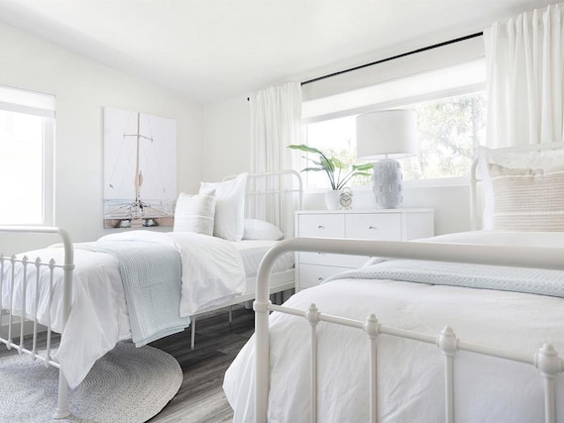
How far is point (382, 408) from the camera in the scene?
0.72 metres

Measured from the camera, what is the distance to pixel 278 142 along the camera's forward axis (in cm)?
347

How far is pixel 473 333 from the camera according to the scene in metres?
0.67

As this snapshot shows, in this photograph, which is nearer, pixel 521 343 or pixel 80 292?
pixel 521 343

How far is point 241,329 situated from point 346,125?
1.87 meters

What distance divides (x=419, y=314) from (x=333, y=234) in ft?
6.52

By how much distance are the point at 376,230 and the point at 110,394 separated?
1707 millimetres

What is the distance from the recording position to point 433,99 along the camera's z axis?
9.15 ft

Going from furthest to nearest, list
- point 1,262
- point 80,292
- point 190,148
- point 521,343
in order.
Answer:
point 190,148, point 1,262, point 80,292, point 521,343

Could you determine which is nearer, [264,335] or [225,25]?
[264,335]

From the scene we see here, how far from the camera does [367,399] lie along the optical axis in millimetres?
737

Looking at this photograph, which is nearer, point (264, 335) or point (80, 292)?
point (264, 335)

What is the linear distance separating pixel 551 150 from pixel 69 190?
133 inches

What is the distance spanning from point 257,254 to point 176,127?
2.01m

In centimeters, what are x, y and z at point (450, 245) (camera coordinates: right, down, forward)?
(29, 6, 66)

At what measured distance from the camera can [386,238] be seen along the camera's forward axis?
2.46 meters

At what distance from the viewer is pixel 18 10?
271 centimetres

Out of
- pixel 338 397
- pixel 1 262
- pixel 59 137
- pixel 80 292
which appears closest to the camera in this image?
pixel 338 397

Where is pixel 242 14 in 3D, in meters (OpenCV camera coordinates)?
(-0.27, -1.33, 2.63)

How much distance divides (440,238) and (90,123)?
307cm

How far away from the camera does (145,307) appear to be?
6.25 ft

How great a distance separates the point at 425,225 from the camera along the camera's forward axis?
8.15ft

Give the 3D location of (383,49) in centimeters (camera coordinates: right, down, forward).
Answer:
(74, -119, 283)
